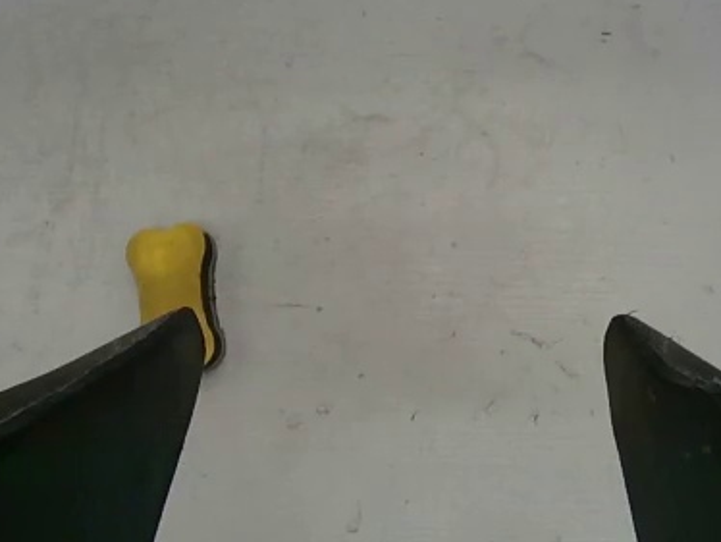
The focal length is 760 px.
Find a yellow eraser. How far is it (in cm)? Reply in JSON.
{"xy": [168, 257], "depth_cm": 36.4}
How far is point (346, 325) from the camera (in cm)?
36.9
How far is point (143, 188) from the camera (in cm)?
39.3
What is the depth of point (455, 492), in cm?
34.9
